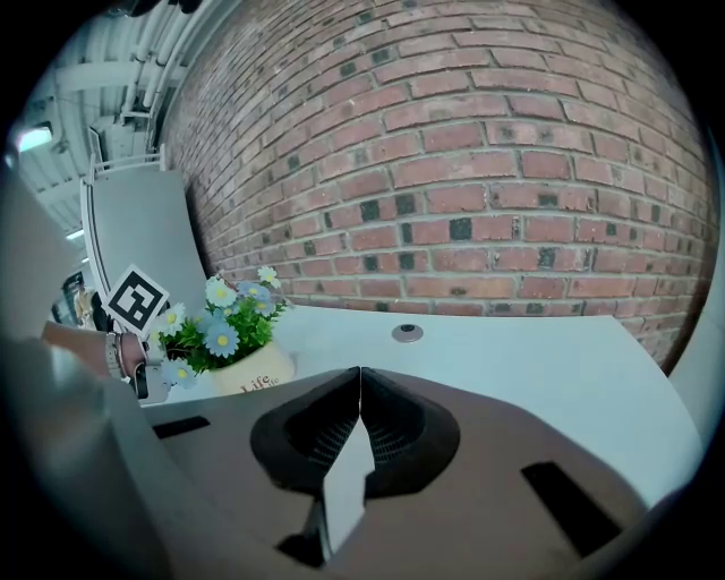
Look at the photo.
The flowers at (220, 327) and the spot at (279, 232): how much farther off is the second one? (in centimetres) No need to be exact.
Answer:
It's 33 cm deeper.
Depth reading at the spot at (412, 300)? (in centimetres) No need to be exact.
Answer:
I'd say 39 cm.
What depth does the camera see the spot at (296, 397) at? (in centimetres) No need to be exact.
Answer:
That's 7 cm.
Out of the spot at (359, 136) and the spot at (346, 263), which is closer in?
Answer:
The spot at (359, 136) sits closer.
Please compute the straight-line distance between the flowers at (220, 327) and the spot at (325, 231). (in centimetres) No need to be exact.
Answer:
They're about 32 cm apart.
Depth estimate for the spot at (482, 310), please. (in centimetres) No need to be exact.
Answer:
Depth: 33 cm.
